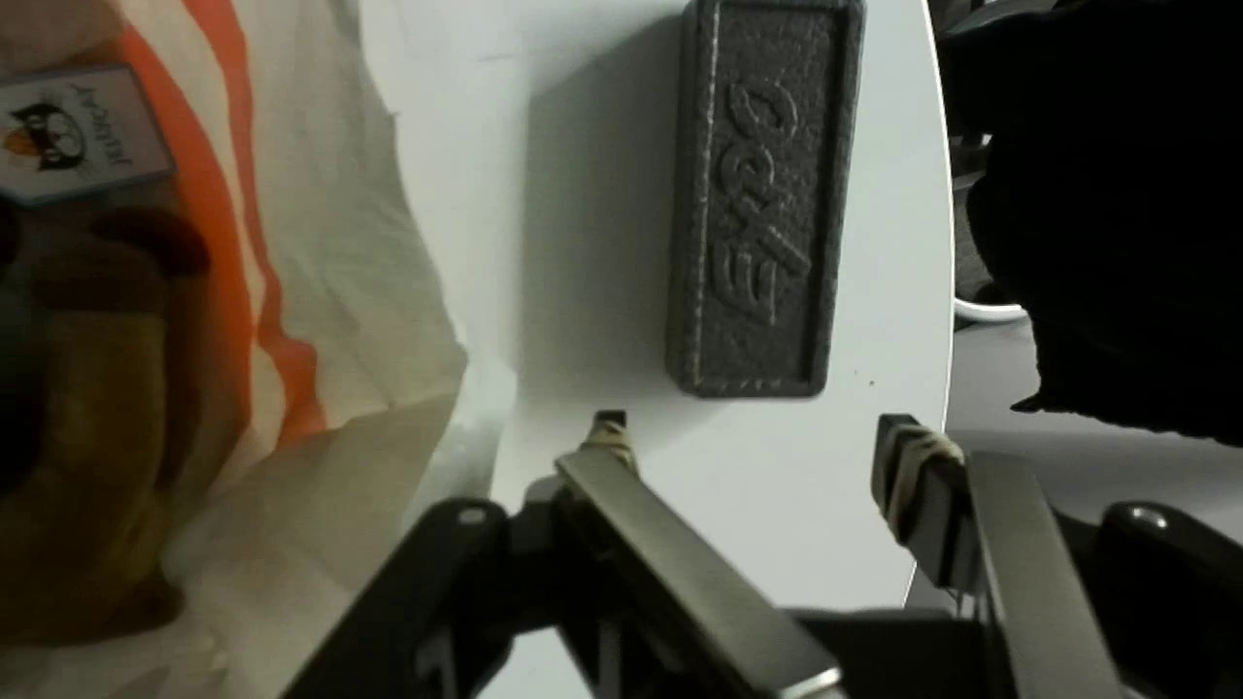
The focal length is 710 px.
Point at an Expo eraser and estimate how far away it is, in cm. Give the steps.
Location: (763, 198)
Opposite edges: (674, 191), (843, 204)
Size in pixels = √((843 − 674)² + (204 − 191)²) = 169 px
Actual size ≈ 5.4 cm
Distance from the camera = focal length × actual size / size in pixels = 710 × 5.4 / 169 = 22.7 cm
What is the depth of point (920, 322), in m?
0.278
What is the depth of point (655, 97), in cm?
23.7
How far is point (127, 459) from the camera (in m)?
0.196
